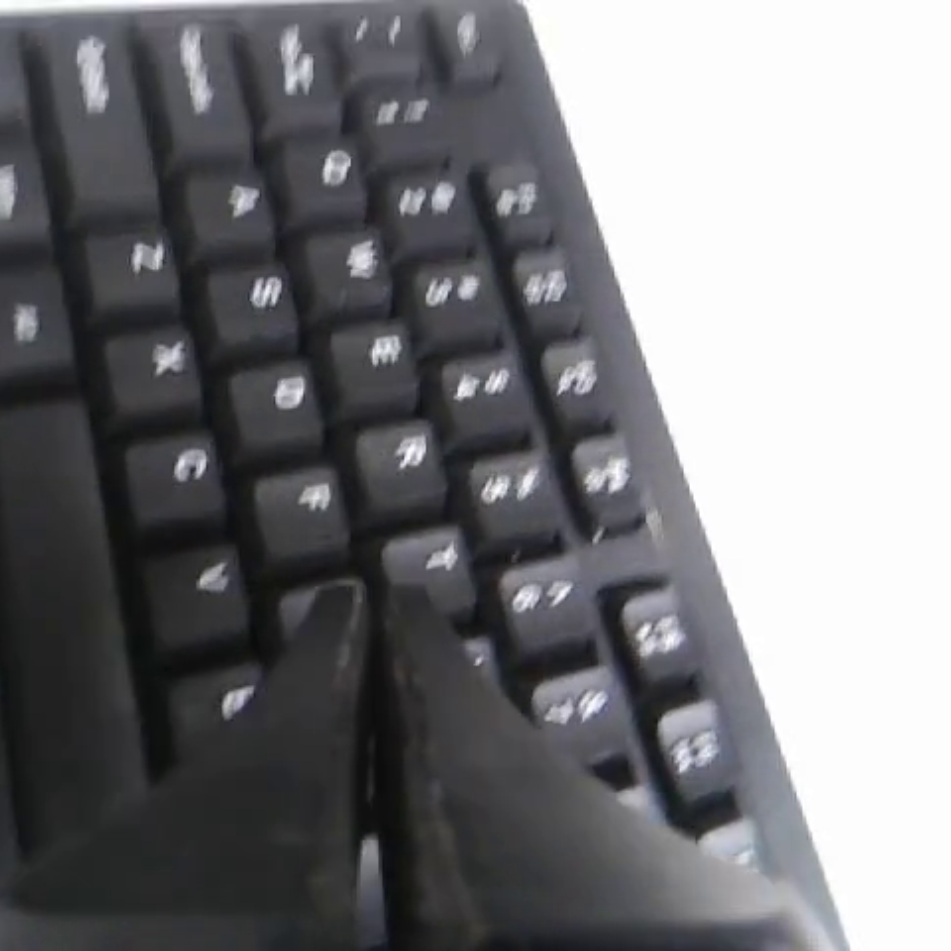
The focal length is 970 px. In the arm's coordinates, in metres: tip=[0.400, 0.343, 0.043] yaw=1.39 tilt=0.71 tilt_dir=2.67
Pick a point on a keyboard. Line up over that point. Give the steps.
Keyboard: at (228, 316)
Spot straight below the gripper: (310, 719)
Error right in the picture ≈ -0.017 m
Error up in the picture ≈ 0.067 m
Picture right, in the arm's axes = (cos(yaw), sin(yaw)) = (cos(1.39), sin(1.39)) = (0.180, 0.984)
Picture up, in the arm's axes = (-sin(yaw), cos(yaw)) = (-0.984, 0.180)
Move = error right * picture right + error up * picture up = -0.017 * (0.180, 0.984) + 0.067 * (-0.984, 0.180) = (-0.069, -0.005) m
Target = tip + move = (0.400, 0.343) + (-0.069, -0.005) = (0.331, 0.338) m
Length of the move = sqrt((-0.069)^2 + (-0.005)^2) = 0.069 m
Lined up before the move (within 0.02 m)? 0.069 >= 0.02, so no
